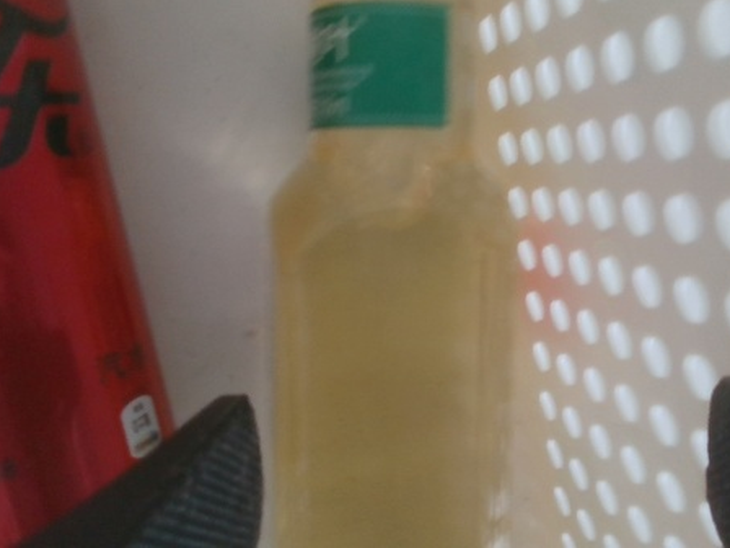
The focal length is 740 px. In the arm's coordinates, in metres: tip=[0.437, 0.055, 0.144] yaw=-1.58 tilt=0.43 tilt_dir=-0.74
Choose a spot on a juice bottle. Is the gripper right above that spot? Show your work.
Juice bottle: pixel (385, 289)
Where the gripper would land: (439, 400)
Offset right in the image ≈ -0.010 m
Offset up in the image ≈ 0.023 m
Image right, in the arm's axes = (cos(yaw), sin(yaw)) = (cos(-1.58), sin(-1.58)) = (-0.009, -1.000)
Image up, in the arm's axes = (-sin(yaw), cos(yaw)) = (1.000, -0.009)
Move = offset right · image right + offset up · image up = -0.010 · (-0.009, -1.000) + 0.023 · (1.000, -0.009) = (0.023, 0.010) m
Target = tip + move = (0.437, 0.055) + (0.023, 0.010) = (0.460, 0.065) m
Distance to move = √(0.023² + 0.010²) = 0.025 m
Lined up (within 0.02 m)? 0.025 ≥ 0.02, so no
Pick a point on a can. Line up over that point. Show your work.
Can: pixel (25, 255)
Where the gripper would land: (439, 400)
Offset right in the image ≈ -0.077 m
Offset up in the image ≈ 0.032 m
Image right, in the arm's axes = (cos(yaw), sin(yaw)) = (cos(-1.58), sin(-1.58)) = (-0.009, -1.000)
Image up, in the arm's axes = (-sin(yaw), cos(yaw)) = (1.000, -0.009)
Move = offset right · image right + offset up · image up = -0.077 · (-0.009, -1.000) + 0.032 · (1.000, -0.009) = (0.033, 0.077) m
Target = tip + move = (0.437, 0.055) + (0.033, 0.077) = (0.470, 0.132) m
Distance to move = √(0.033² + 0.077²) = 0.084 m
Lined up to begin with (within 0.02 m)? 0.084 ≥ 0.02, so no
